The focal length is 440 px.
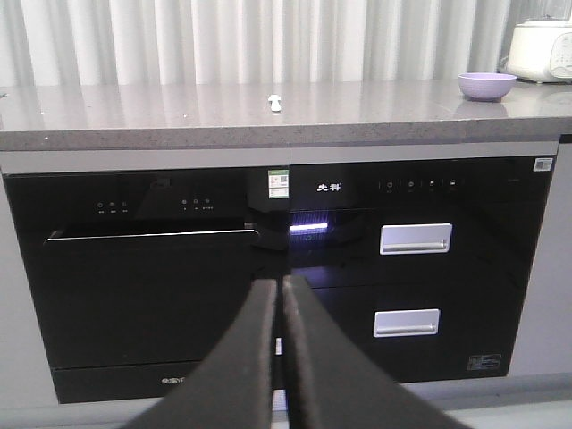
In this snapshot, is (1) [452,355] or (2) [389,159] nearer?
(2) [389,159]

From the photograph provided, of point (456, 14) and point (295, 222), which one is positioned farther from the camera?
point (456, 14)

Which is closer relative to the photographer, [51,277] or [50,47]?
[51,277]

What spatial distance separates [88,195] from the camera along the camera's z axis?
2.971 feet

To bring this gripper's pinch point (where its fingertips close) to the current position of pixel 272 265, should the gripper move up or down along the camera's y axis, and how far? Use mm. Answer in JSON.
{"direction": "down", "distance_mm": 132}

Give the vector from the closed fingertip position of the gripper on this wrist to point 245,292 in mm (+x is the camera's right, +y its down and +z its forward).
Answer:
(-70, 198, 928)

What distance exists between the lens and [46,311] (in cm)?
101.2

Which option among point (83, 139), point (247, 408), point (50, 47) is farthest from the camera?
point (50, 47)

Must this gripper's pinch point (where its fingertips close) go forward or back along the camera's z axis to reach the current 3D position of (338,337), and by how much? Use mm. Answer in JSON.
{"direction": "back", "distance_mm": 29}

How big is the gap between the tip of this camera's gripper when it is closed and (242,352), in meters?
0.04

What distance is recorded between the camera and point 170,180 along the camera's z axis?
90.0cm

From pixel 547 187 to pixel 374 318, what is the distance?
50.1cm

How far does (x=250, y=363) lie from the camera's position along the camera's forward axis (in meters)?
0.08

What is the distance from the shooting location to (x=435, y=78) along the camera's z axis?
5.025 ft

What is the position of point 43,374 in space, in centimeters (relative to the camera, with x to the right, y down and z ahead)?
(-56.1, 43.2, 108.4)

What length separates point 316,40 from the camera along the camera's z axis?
145.4 cm

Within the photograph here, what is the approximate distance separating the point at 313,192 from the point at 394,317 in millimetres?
404

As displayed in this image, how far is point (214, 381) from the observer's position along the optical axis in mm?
74

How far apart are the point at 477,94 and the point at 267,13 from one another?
68.6 cm

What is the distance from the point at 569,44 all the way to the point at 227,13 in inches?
40.00

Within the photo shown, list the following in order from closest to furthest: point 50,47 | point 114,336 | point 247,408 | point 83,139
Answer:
point 247,408 < point 83,139 < point 114,336 < point 50,47

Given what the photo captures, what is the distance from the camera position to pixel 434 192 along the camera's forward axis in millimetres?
990

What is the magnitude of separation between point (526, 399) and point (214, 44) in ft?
4.60

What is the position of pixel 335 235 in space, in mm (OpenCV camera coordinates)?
(138, 90, 1014)

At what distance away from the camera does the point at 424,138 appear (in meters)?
0.93

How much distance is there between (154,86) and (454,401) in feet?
4.22

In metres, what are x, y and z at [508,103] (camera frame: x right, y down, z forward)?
(0.557, -0.223, 1.068)
